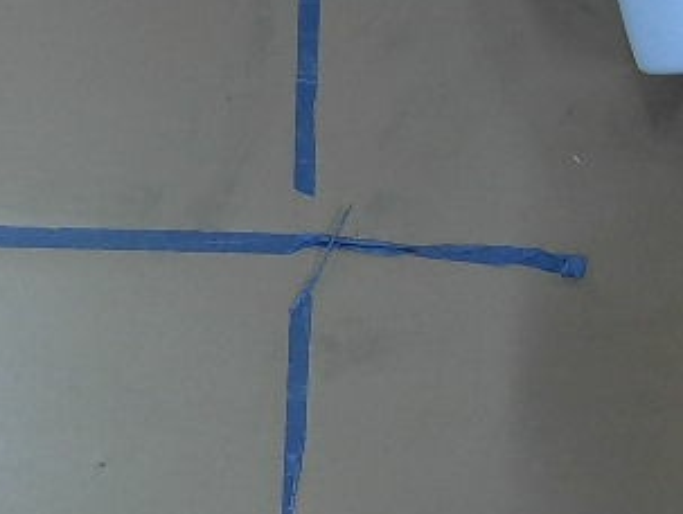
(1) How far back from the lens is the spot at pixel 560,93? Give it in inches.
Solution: Around 19.7 in.
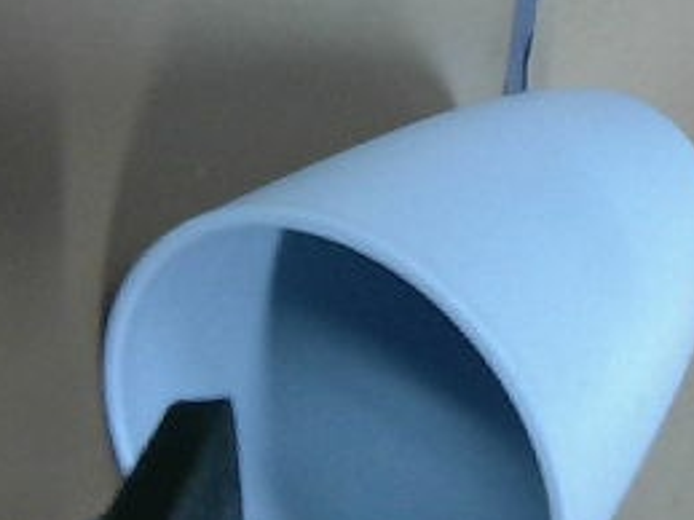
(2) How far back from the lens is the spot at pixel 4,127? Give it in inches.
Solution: Around 7.0 in.
